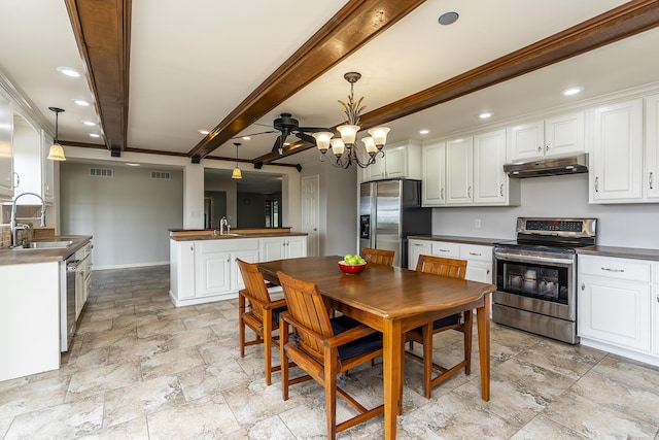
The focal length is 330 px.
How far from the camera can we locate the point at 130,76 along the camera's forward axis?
2791 mm

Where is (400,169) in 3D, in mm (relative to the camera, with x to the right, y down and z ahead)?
(1061, -759, 4895)

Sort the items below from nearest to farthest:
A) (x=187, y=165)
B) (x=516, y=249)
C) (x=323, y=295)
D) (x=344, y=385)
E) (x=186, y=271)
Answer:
(x=323, y=295), (x=344, y=385), (x=516, y=249), (x=186, y=271), (x=187, y=165)

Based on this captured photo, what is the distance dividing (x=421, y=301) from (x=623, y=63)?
244 cm

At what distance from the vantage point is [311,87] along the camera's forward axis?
3.01 metres

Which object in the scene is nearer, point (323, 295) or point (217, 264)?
point (323, 295)

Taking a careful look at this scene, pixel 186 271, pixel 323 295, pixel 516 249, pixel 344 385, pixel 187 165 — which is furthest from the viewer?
pixel 187 165

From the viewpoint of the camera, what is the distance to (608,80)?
2758 mm

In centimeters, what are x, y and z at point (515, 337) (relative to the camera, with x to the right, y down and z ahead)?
(189, 120, 331)

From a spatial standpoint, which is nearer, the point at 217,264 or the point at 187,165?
the point at 217,264

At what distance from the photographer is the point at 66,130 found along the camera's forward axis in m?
4.61

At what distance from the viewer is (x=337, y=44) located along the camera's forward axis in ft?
6.82

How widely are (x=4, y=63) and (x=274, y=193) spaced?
10.9 m

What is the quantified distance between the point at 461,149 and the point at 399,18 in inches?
117

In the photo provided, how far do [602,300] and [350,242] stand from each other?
4.77 m

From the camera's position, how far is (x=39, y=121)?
3967 mm

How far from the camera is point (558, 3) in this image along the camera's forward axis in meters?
1.80

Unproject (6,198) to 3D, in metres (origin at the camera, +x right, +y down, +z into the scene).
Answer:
(-3.06, -0.20, 3.08)

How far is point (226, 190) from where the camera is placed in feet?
32.8

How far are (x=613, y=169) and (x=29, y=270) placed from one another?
5108 mm

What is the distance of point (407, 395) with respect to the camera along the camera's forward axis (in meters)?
2.26

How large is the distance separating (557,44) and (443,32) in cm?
78

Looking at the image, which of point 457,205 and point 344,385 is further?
point 457,205
